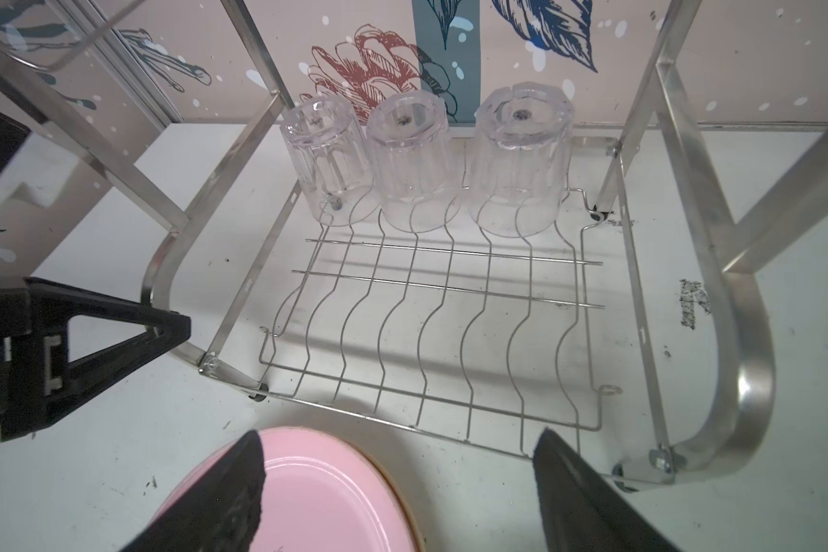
the dish rack located at (409, 385) forward offset from the fingertips along the gripper's pointing direction: 0.145 meters
the pink plate located at (331, 505) distance along gripper axis: 0.069 meters
the dish rack located at (409, 385) offset from gripper (L/R): 0.011 meters to the right
